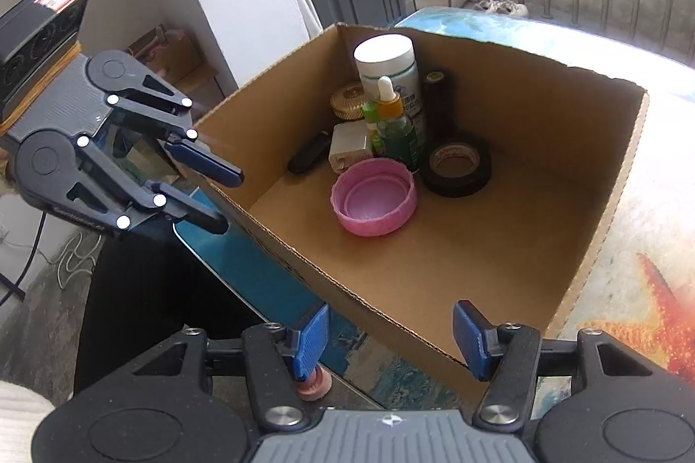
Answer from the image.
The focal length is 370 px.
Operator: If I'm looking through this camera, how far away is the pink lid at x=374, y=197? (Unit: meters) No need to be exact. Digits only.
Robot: 0.32
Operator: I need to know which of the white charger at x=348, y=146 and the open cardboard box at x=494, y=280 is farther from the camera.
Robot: white charger
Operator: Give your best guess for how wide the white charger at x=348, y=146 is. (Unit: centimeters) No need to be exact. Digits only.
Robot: 4
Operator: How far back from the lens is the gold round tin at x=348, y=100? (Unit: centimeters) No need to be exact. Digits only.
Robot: 36
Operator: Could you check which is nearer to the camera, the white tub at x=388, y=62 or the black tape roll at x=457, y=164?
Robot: white tub
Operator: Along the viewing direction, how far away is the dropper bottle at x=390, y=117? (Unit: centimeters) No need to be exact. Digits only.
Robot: 29
